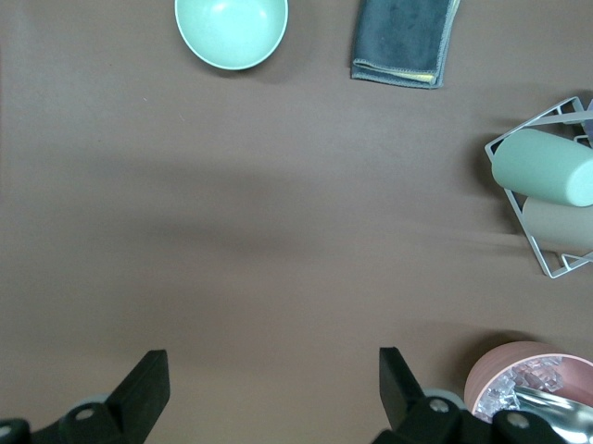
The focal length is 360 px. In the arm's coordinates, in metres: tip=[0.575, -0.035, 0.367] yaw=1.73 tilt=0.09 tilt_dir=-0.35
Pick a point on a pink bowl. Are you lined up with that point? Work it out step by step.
Pink bowl: pixel (500, 370)
Where the gripper would land: (299, 215)
Offset right in the image ~ 0.270 m
Offset up in the image ~ -0.199 m
Image right, in the arm's axes = (cos(yaw), sin(yaw)) = (cos(1.73), sin(1.73)) = (-0.159, 0.987)
Image up, in the arm's axes = (-sin(yaw), cos(yaw)) = (-0.987, -0.159)
Move = offset right * image right + offset up * image up = 0.270 * (-0.159, 0.987) + (-0.199) * (-0.987, -0.159) = (0.153, 0.298) m
Target = tip + move = (0.575, -0.035) + (0.153, 0.298) = (0.728, 0.263) m
Length of the move = sqrt(0.153**2 + 0.298**2) = 0.335 m
Lined up (within 0.02 m)? 0.335 >= 0.02, so no
